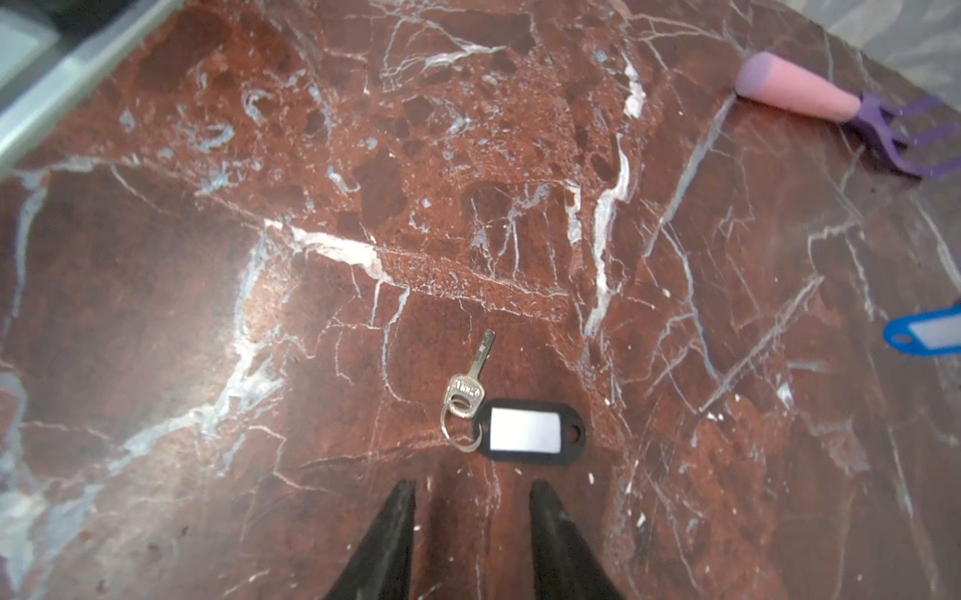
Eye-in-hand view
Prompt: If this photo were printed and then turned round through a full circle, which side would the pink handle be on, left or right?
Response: right

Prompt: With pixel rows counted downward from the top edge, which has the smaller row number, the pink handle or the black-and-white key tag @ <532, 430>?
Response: the pink handle

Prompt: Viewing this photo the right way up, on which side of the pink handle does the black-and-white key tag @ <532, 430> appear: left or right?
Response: left

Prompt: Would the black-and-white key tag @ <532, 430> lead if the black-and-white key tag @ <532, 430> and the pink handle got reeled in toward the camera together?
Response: yes

